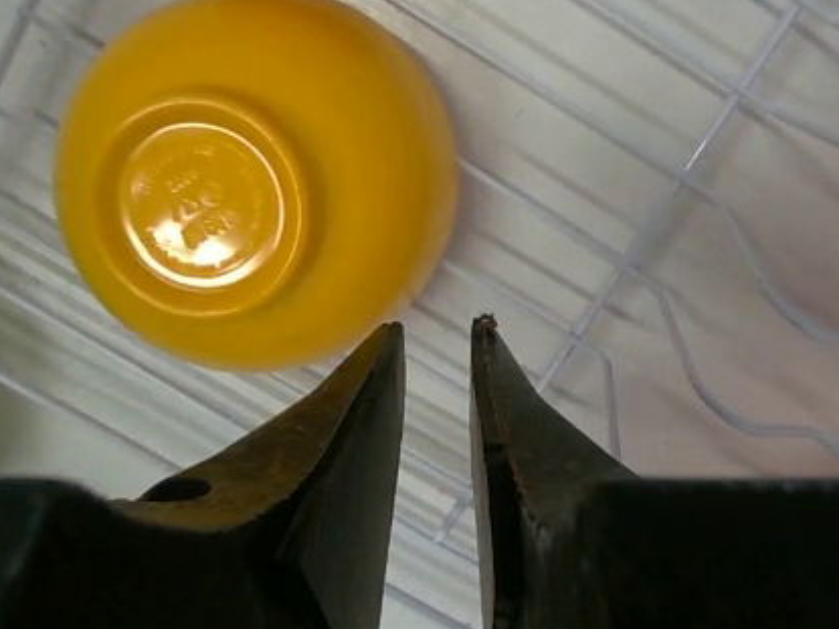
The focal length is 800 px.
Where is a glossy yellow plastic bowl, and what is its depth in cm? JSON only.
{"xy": [255, 160], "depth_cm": 17.9}
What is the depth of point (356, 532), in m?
0.113
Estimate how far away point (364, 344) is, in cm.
13.3
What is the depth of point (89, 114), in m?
0.184
